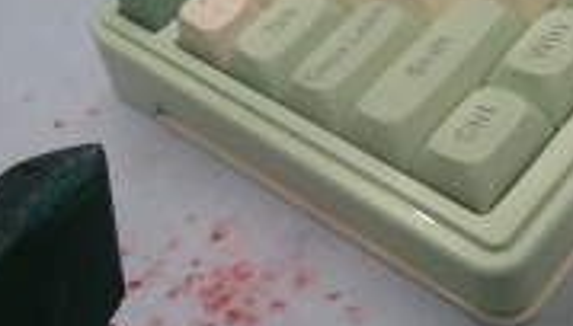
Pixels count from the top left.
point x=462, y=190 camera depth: 4.9 inches
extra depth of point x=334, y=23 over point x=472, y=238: 1.6 inches
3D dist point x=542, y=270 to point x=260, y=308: 2.5 inches
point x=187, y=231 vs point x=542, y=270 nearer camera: Point x=542, y=270
